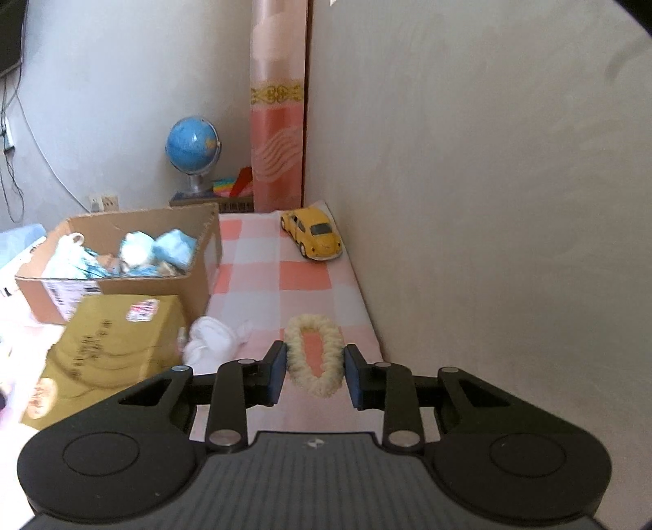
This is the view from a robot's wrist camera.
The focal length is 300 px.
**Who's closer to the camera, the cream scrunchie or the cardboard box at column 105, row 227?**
the cream scrunchie

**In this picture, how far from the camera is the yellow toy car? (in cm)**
~35.9 centimeters

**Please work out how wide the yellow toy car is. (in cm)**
~5.1 centimeters

